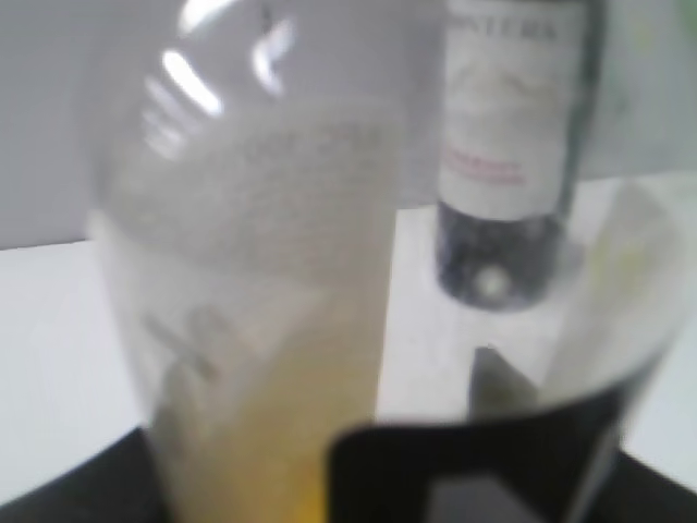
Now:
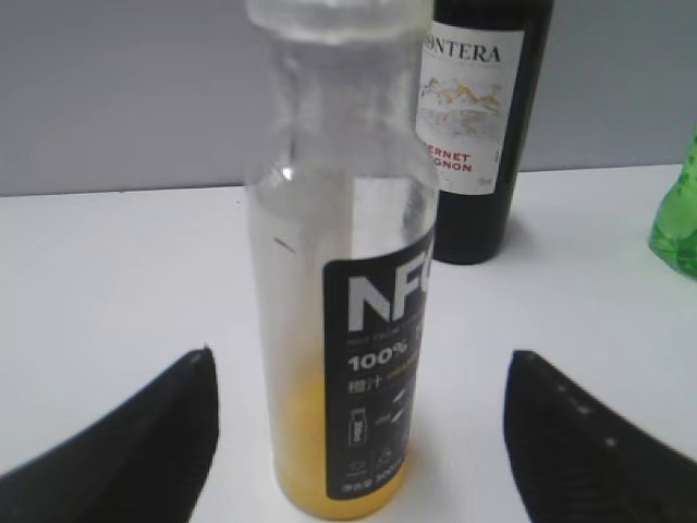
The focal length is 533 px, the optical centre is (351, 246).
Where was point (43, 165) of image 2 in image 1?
out of view
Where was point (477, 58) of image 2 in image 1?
[526, 36]
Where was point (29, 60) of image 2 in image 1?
out of view
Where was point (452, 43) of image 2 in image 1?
[491, 18]
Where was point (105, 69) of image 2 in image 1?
[50, 85]
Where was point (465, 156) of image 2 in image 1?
[511, 167]
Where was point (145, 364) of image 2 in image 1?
hidden
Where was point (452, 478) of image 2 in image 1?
out of view
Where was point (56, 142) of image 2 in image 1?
out of view
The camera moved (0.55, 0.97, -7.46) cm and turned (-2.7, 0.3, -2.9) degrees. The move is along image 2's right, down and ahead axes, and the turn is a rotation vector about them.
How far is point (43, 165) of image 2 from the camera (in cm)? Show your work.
Match in image 1: out of view, so can't triangulate
Depth by eye ≈ 38.7 cm
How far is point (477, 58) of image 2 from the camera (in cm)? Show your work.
Match in image 1: (526, 36)
Lens distortion: small
With the camera's turn undone = (526, 36) rotated by (2.7, -0.3, 2.9) degrees = (538, 16)
Shift in x = 538 - 477 = 61 px
Pixels from centre = 538 - 351 = 187 px
Depth = (focal length * move right - pixels from centre * move ahead) / shift = (533 * 0.55 - 187 * (-7.46)) / 61 = (293.15 - (-1395.02)) / 61 = 1688.17 / 61 = 27.7 cm
